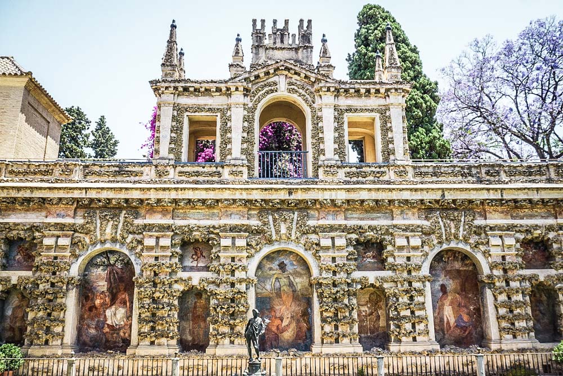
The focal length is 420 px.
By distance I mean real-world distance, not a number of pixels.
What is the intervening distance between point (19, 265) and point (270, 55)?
1408cm

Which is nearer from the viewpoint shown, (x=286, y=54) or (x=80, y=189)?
(x=80, y=189)

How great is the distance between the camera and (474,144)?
27969 mm

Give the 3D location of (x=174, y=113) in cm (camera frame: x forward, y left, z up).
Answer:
(1828, 463, 320)

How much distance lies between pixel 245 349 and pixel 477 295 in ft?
31.0

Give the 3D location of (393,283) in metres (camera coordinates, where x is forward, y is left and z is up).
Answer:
(16.45, -4.36, -3.71)

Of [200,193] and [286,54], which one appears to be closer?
[200,193]

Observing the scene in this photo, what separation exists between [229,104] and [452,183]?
10.0m

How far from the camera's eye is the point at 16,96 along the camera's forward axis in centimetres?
2012

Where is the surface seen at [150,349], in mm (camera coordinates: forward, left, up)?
(15445, 4794, -5903)

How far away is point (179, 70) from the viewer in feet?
69.6

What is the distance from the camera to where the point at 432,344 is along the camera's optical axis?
15.9 meters

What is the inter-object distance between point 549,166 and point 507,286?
5.57m

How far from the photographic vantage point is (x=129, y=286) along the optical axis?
55.0 feet

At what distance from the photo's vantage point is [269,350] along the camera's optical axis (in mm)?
16188

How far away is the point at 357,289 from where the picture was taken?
16.3 metres

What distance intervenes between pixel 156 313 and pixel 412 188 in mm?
11010

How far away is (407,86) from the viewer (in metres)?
18.5

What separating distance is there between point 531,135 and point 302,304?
63.1ft

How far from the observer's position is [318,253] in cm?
1661
